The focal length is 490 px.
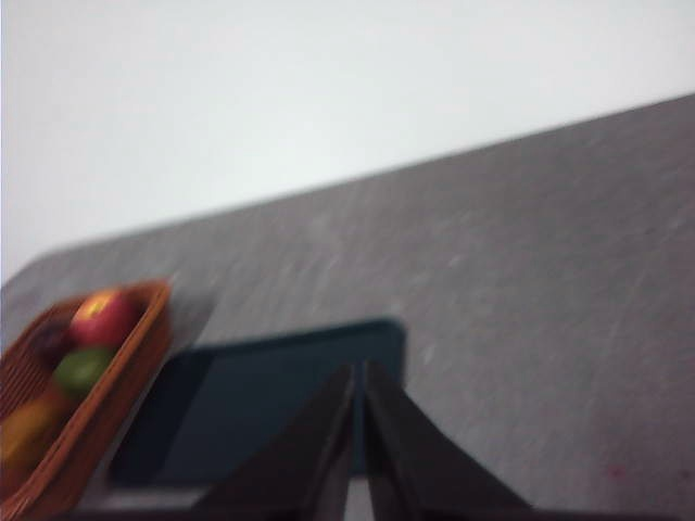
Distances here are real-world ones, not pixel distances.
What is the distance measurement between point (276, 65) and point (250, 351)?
0.43 metres

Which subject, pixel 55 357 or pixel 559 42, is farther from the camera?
pixel 559 42

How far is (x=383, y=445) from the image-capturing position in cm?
8.7

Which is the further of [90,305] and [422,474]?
[90,305]

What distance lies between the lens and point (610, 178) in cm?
56.1

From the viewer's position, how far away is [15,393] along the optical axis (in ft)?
1.77

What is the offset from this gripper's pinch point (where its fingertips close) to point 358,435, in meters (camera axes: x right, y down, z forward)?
(0.001, 0.109, 0.260)

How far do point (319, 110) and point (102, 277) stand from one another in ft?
1.43

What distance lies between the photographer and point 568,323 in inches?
16.24

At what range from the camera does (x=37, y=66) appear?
2.499ft

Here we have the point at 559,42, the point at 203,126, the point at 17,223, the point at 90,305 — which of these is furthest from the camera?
the point at 17,223

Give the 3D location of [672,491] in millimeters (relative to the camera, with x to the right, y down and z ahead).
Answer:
(186, 137, 287)

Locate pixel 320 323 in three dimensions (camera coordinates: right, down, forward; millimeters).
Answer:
(-37, 69, 516)

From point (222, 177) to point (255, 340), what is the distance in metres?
0.40

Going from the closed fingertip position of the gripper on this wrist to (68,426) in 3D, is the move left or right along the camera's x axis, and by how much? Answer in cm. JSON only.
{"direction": "left", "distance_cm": 24.4}

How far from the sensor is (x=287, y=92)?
733 mm

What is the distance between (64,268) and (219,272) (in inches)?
14.99

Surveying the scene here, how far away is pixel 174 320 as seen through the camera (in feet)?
2.02

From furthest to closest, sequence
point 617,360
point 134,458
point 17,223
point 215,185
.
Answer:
point 17,223 > point 215,185 > point 134,458 > point 617,360

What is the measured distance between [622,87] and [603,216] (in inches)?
10.37

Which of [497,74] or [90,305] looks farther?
[497,74]

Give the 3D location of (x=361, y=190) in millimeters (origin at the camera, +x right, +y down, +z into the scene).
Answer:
(7, -105, 747)

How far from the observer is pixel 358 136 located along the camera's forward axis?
75.5cm

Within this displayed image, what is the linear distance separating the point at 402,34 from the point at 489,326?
17.04 inches

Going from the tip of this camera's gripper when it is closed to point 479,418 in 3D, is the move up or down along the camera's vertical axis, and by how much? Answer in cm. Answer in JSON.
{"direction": "down", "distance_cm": 9.0}

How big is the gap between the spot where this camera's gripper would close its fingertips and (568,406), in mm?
285

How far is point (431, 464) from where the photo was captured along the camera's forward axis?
7.6 centimetres
